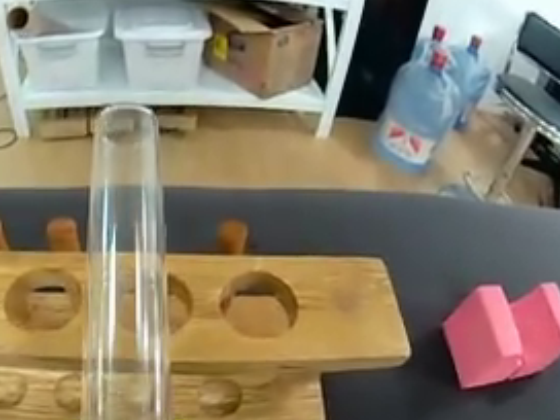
1. The point at [132, 3] and the point at [71, 231]: which of them is farther from the lens?
The point at [132, 3]
2. The point at [106, 414] and the point at [425, 136]: which of them is farther from the lens?
The point at [425, 136]
3. The point at [293, 231] and the point at [77, 359]: which of them is farther from the lens?
The point at [293, 231]
4. Can you measure the point at [293, 231] to the point at [425, 136], in mm?
1469 mm
5. What is the depth value of the point at [336, 233], in mm?
269 mm
6. From the point at [336, 233], how far is the point at [71, 231], in mm?
171 mm
